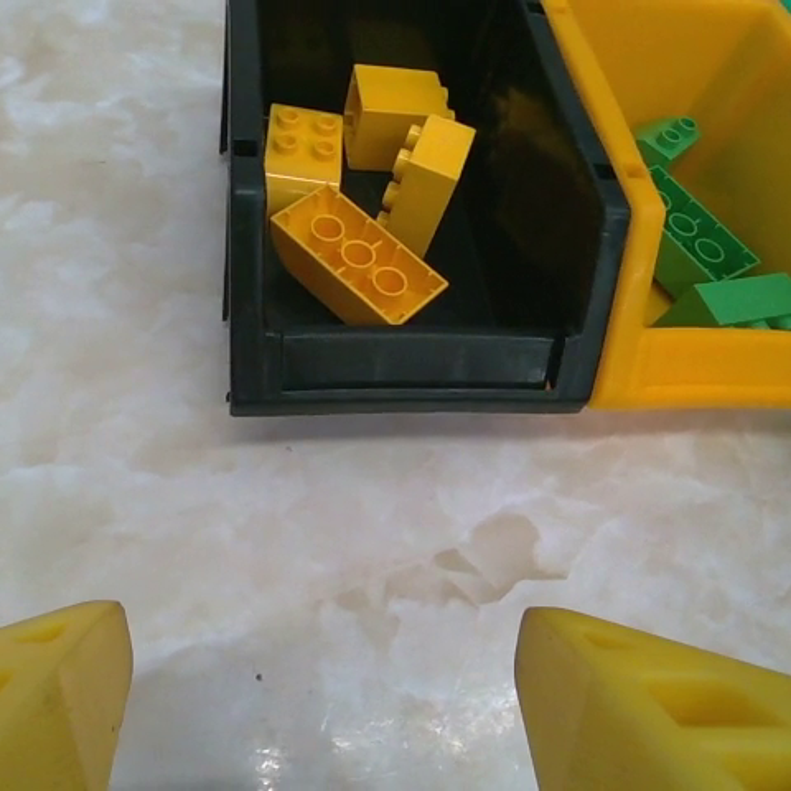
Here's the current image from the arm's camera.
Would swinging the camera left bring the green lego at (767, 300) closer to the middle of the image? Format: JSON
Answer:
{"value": "no"}
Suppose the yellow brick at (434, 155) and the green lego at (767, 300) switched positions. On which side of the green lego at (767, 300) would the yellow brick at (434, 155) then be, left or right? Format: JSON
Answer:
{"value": "right"}
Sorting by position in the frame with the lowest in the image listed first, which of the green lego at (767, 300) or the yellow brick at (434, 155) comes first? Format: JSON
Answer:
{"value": "the green lego"}
